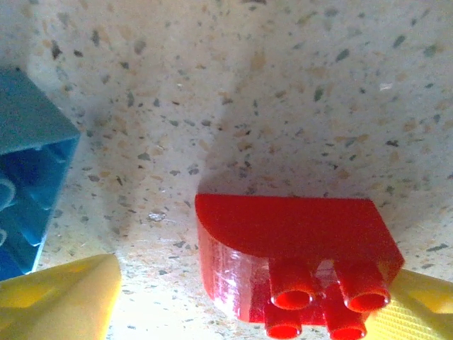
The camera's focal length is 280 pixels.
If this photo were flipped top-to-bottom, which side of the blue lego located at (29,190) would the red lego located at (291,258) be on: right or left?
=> right
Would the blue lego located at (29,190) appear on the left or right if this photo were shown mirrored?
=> right
